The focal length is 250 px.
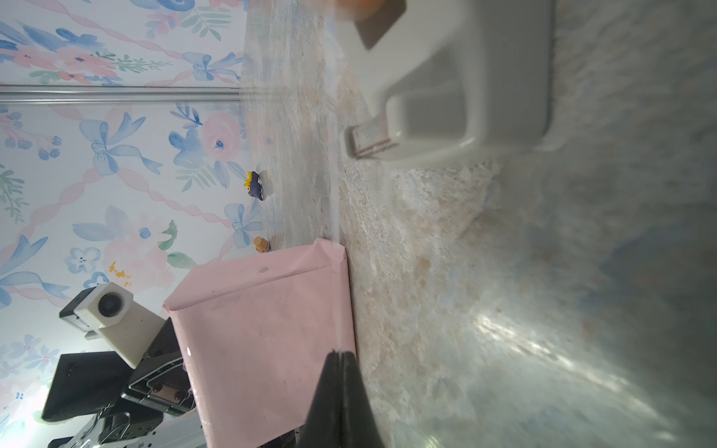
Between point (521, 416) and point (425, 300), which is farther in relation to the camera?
point (425, 300)

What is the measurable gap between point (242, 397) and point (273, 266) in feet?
0.322

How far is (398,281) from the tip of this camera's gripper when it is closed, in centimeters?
7.3

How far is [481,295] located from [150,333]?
0.333 metres

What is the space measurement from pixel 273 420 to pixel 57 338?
0.841 meters

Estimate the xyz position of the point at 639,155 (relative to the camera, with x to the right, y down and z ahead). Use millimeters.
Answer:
(72, -16, 61)

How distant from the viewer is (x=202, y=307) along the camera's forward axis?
183 millimetres

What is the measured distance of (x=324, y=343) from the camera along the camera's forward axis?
0.219 metres

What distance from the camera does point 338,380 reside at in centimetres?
7.8

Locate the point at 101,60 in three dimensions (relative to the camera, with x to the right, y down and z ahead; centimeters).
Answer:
(-54.7, -34.7, 56.8)

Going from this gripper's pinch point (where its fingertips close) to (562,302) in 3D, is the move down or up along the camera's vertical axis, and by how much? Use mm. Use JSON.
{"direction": "up", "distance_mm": 27}

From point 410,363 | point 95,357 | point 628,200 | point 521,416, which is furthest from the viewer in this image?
point 95,357

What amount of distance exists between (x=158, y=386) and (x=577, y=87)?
349 mm

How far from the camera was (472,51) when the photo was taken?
62 mm

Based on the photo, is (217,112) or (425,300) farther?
(217,112)

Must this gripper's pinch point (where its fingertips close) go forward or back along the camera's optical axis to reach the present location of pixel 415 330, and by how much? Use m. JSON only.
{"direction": "forward", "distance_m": 0.055}

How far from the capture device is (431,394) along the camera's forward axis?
5.74 inches

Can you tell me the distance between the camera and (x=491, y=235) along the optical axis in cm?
9.9

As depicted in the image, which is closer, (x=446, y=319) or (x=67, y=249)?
(x=446, y=319)

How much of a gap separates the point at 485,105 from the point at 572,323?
0.070 metres

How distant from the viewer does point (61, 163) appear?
661 mm

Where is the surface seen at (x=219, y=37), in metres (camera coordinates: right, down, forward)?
(-0.269, -0.382, 0.552)

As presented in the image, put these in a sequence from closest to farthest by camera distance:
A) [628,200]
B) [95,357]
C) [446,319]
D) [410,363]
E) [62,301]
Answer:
[628,200] < [446,319] < [410,363] < [95,357] < [62,301]

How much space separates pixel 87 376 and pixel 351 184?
1.116 ft

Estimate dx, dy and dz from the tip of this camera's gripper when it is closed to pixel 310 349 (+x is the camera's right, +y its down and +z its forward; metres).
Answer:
(-0.028, 0.049, 0.120)

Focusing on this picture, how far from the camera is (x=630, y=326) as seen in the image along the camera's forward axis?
6.8 centimetres

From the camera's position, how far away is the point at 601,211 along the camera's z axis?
69 mm
